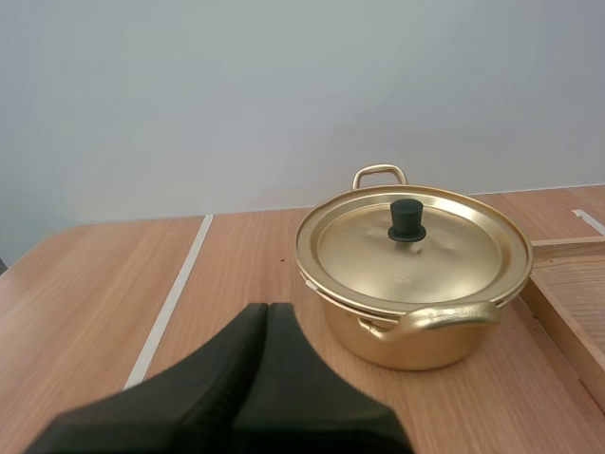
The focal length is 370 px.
**how far away is pixel (71, 122) from the camera in this shot
a) 43.7 cm
b) 25.0 cm**
a

**In the actual world, pixel (448, 297) is how far from pixel (93, 394)?
a) 26.0 cm
b) 40.6 cm**
a

**How much more distant from the viewpoint is pixel (44, 247) than pixel (539, 328)?
a) 38.2 cm
b) 18.8 cm
c) 4.5 cm
d) 9.2 cm**
b

**Tell me the distance from the viewpoint to pixel (42, 404).
a) 13.4 cm
b) 26.9 cm
c) 6.7 cm
d) 3.3 cm**
b

**quick check: pixel (448, 297) or pixel (93, 394) closer to cam?
a) pixel (93, 394)
b) pixel (448, 297)**
b

**Please report the distance between the lens and pixel (438, 346).
a) 23.4 cm
b) 47.6 cm**
a

